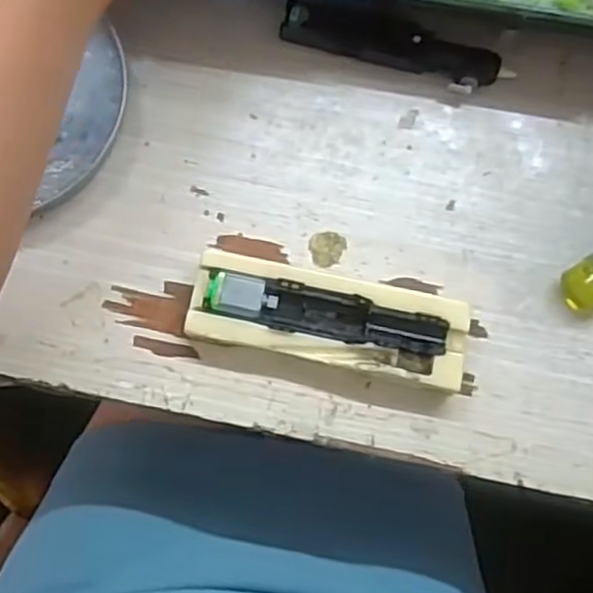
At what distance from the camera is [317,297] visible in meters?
0.374

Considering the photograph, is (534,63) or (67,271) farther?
(534,63)

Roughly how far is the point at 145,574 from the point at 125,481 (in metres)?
0.069

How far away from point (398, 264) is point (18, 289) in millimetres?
201

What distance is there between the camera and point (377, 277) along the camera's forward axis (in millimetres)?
399

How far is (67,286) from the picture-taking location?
0.384m

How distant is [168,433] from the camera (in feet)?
1.650

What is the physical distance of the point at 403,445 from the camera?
0.384m

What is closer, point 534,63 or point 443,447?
point 443,447

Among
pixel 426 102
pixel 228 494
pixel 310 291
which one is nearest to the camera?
pixel 310 291

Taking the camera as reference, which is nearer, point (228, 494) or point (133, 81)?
point (133, 81)

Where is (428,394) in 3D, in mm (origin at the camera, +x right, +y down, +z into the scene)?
(67, 50, 390)

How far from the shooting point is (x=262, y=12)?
1.343 ft

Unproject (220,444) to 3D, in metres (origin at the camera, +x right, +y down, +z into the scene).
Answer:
(-0.052, 0.099, 0.499)

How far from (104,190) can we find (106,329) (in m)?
0.077

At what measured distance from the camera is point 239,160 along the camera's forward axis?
0.402 metres

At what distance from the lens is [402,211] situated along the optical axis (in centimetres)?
40.4

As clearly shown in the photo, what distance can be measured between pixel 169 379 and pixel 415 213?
15.9cm

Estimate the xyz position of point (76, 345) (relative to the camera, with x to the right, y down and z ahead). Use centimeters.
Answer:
(-11.5, 2.5, 38.0)

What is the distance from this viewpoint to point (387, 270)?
0.400 m

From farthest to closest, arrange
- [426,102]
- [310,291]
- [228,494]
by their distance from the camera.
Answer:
[228,494], [426,102], [310,291]

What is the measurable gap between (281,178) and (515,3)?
148mm

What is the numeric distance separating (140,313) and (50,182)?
87 mm
